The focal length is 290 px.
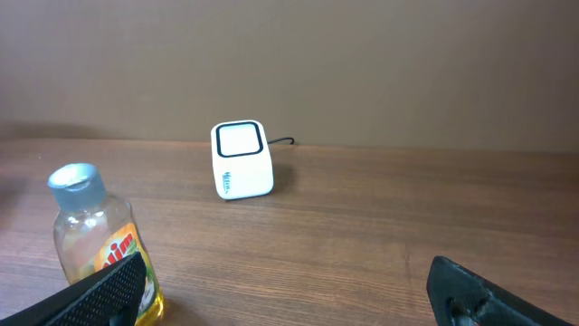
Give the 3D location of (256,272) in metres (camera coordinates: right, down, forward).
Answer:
(-0.034, 0.123, 0.328)

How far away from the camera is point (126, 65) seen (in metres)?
0.626

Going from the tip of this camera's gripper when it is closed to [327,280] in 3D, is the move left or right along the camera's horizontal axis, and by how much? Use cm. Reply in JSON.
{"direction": "right", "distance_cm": 4.4}

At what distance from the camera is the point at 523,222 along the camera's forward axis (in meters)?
0.383

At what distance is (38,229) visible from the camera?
0.413 m

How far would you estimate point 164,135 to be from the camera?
2.273ft

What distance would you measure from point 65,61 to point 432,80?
30.38 inches

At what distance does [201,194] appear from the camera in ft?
1.567

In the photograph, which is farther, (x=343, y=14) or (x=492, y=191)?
(x=343, y=14)

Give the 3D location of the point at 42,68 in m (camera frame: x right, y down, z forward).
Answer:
(-0.560, -0.216, 0.667)

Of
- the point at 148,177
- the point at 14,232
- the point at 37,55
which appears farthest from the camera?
the point at 37,55

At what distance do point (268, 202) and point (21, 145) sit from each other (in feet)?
2.248

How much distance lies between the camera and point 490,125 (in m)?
0.549

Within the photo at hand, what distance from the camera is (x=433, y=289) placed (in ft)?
0.300

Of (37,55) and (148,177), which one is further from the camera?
(37,55)

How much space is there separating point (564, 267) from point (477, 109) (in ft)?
1.026

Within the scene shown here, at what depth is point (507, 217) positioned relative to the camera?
1.285 feet

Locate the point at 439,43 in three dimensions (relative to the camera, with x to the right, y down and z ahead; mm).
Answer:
(263, -204, 501)

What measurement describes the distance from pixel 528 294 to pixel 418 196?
0.595 ft

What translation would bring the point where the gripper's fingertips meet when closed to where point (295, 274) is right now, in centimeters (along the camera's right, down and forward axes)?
(1.0, 8.8, 22.7)

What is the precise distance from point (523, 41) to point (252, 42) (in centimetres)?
46.1

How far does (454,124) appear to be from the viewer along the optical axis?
560 mm

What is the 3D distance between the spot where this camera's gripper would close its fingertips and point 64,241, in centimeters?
20.2

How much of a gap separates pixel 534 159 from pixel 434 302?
0.603 metres

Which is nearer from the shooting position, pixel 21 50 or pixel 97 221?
pixel 97 221

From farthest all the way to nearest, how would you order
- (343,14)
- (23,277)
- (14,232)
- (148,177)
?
(148,177), (343,14), (14,232), (23,277)

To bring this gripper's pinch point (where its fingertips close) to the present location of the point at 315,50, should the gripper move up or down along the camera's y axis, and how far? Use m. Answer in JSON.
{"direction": "up", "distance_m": 0.242}
